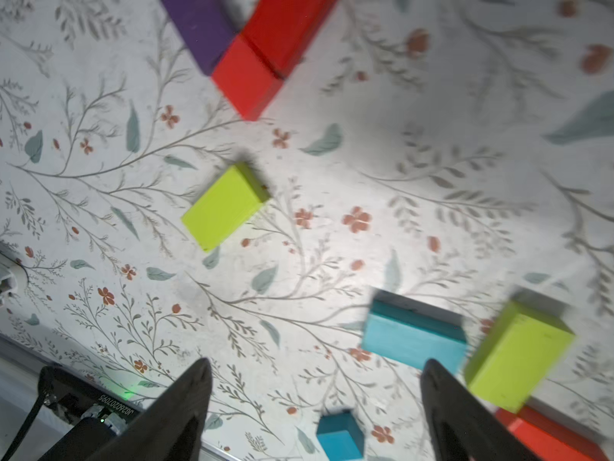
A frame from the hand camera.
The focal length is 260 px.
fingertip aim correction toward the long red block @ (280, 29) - left by 2 cm; up by 11 cm
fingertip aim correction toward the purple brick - left by 7 cm; up by 12 cm
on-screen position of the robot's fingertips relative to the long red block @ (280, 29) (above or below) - below
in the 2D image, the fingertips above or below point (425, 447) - above
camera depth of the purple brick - 15 cm
